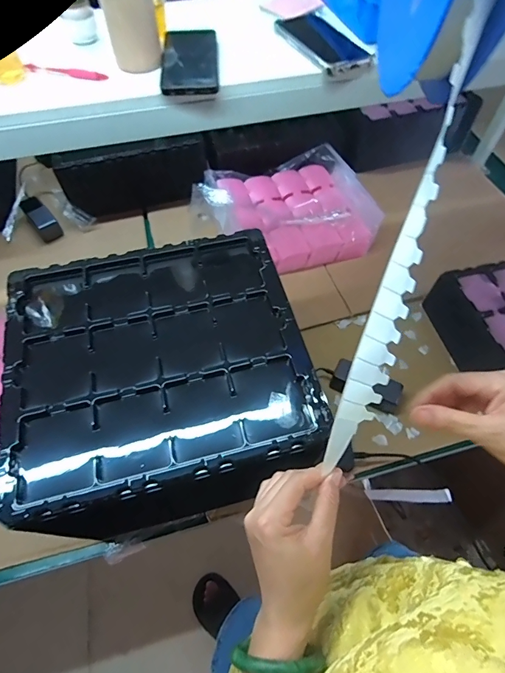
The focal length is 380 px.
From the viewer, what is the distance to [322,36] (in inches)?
24.13

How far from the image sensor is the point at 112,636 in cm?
123.6

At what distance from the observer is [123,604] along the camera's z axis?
4.318 feet

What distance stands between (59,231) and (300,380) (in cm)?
84.9

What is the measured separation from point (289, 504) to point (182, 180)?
3.098ft

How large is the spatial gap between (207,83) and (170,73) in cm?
7.2

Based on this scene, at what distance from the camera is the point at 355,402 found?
32.1 centimetres

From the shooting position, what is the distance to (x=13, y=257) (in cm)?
95.2

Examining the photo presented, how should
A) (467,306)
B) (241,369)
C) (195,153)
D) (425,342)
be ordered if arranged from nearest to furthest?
(241,369), (467,306), (425,342), (195,153)

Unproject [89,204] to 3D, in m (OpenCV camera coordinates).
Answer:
(-0.442, -0.358, 1.022)

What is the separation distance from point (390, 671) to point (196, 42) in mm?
789

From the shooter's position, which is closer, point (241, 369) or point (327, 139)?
point (241, 369)

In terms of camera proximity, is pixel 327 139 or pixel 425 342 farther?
pixel 327 139

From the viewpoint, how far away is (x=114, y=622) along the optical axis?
1.264m

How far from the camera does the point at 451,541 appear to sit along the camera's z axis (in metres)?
1.197

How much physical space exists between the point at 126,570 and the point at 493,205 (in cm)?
169.1

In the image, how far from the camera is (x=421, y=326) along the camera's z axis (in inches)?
34.07

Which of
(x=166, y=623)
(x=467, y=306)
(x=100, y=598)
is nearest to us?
(x=467, y=306)

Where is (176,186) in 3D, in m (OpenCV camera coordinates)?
(-0.212, -0.419, 1.055)

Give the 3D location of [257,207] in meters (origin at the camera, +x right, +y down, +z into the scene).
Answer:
(0.013, -0.333, 0.978)

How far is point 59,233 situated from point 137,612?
1.297 meters

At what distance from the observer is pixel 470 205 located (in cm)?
102.2

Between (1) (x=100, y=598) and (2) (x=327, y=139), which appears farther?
(1) (x=100, y=598)
